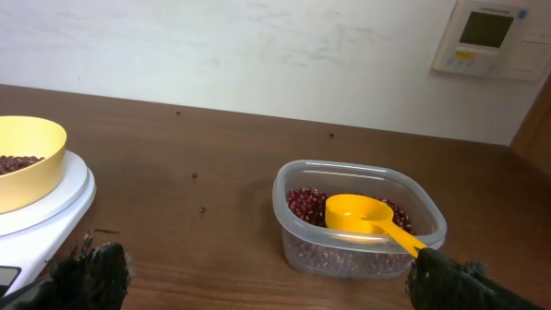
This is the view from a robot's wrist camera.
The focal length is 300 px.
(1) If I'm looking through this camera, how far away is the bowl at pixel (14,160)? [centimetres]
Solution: 30.5cm
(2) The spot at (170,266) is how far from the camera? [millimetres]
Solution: 284mm
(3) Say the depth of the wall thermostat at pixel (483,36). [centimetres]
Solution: 54.9cm
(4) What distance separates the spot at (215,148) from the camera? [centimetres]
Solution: 48.4cm
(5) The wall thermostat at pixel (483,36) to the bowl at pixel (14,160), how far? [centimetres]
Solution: 73.4cm
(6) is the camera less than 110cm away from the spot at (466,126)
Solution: yes
